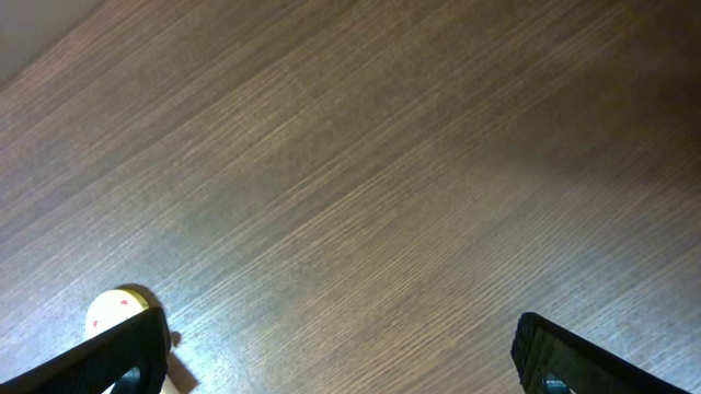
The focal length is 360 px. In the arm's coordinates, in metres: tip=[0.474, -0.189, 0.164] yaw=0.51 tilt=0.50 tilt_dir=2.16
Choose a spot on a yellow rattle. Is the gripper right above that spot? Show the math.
Yellow rattle: pixel (115, 312)
Where the gripper would land: (358, 258)
Gap right in the image ≈ -0.186 m
Gap up in the image ≈ -0.044 m
Image right, in the arm's axes = (cos(yaw), sin(yaw)) = (cos(0.51), sin(0.51)) = (0.873, 0.488)
Image up, in the arm's axes = (-sin(yaw), cos(yaw)) = (-0.488, 0.873)
Move = gap right × image right + gap up × image up = -0.186 × (0.873, 0.488) + (-0.044) × (-0.488, 0.873) = (-0.141, -0.129) m
New position = tip + move = (0.474, -0.189) + (-0.141, -0.129) = (0.333, -0.318) m
Distance to move = √((-0.141)² + (-0.129)²) = 0.191 m
Lined up (within 0.02 m)? 0.191 ≥ 0.02, so no
